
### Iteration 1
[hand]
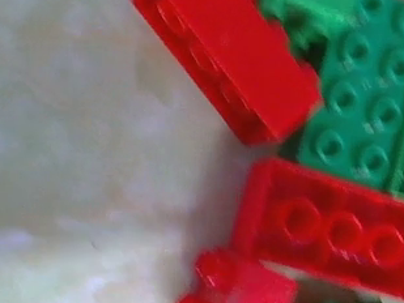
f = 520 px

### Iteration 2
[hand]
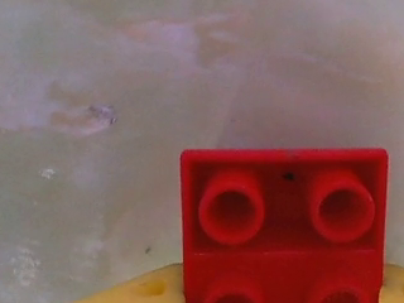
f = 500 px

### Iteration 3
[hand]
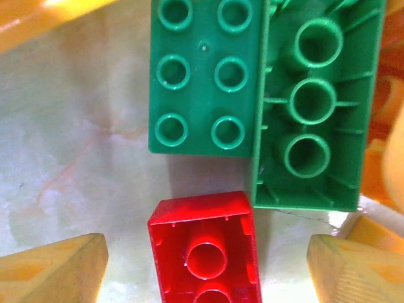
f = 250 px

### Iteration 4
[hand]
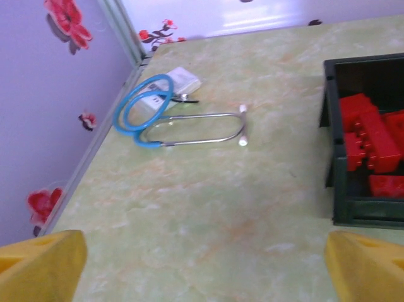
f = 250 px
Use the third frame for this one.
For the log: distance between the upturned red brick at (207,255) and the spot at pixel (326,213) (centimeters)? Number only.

5.0

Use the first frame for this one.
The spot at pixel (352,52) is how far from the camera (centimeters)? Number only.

17.2

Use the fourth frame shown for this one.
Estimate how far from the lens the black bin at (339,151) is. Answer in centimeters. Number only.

21.4

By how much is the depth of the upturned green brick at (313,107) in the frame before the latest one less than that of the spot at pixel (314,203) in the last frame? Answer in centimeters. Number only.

19.3

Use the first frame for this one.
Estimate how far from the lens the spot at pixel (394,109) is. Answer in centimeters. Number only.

17.2

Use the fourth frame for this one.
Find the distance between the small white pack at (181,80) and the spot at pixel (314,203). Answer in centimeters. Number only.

29.8

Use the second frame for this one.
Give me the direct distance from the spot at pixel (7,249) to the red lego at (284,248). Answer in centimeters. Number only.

5.5

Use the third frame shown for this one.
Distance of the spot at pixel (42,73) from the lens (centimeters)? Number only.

9.5

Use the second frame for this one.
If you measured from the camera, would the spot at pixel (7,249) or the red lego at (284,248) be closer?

red lego at (284,248)

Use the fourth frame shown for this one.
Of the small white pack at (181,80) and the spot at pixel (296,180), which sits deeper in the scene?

small white pack at (181,80)

